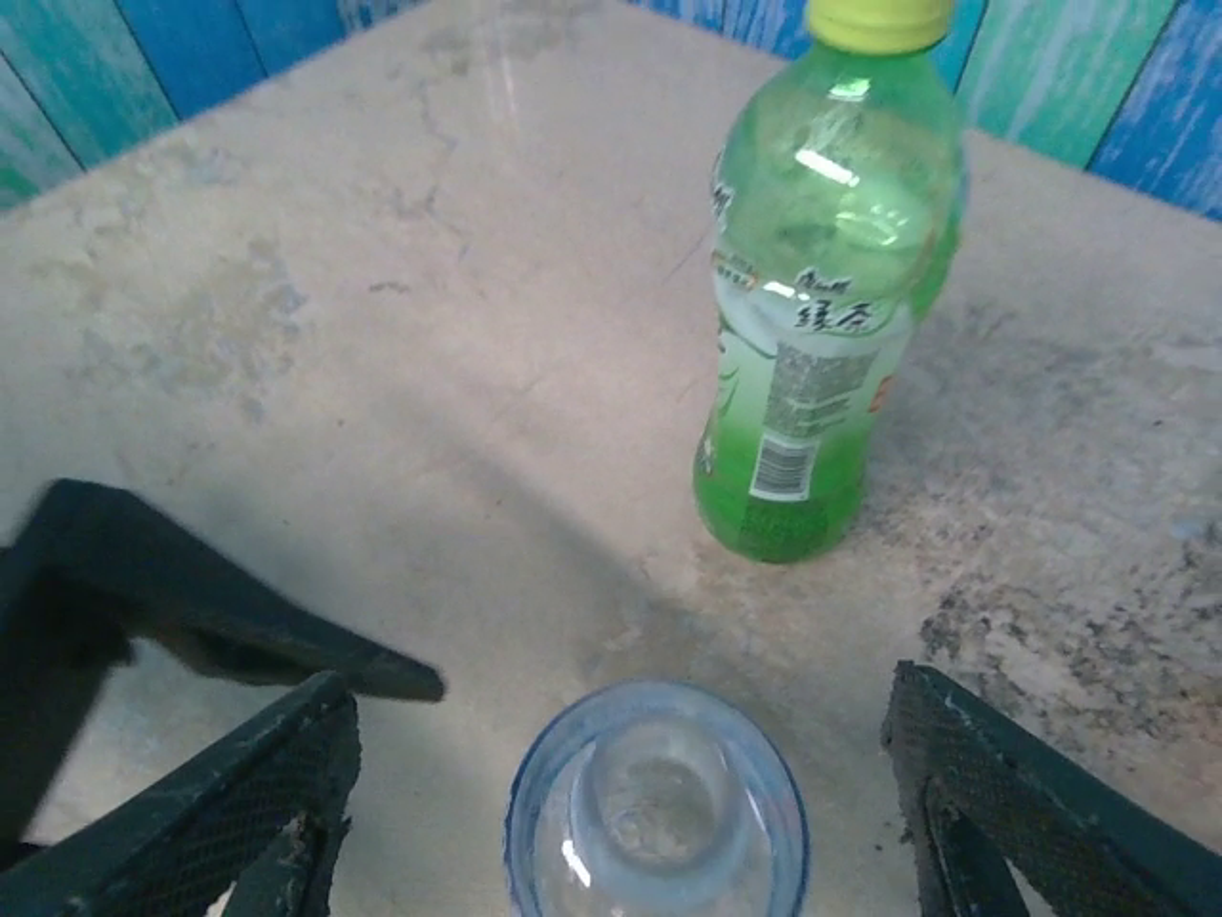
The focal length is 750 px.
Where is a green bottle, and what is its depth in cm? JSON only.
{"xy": [837, 172], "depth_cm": 17.2}
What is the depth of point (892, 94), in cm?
16.3
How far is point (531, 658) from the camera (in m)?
0.294
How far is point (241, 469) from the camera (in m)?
0.354
